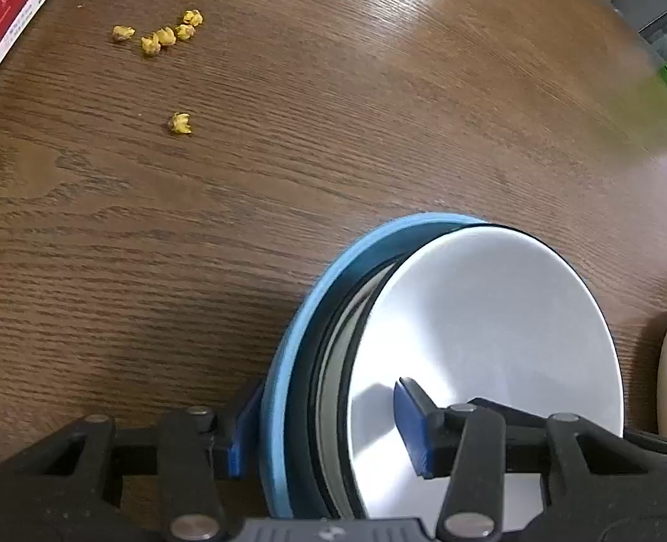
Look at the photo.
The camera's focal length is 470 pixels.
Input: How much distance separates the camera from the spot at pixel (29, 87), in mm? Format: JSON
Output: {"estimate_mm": 172}
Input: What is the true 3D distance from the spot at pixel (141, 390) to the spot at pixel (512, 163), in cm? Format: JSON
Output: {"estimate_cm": 26.8}
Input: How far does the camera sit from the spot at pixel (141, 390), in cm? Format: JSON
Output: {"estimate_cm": 16.4}
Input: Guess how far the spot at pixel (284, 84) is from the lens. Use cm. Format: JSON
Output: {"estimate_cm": 23.4}
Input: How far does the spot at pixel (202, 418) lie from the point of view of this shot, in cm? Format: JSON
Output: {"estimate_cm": 9.8}
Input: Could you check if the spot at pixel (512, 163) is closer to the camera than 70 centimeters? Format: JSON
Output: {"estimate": true}
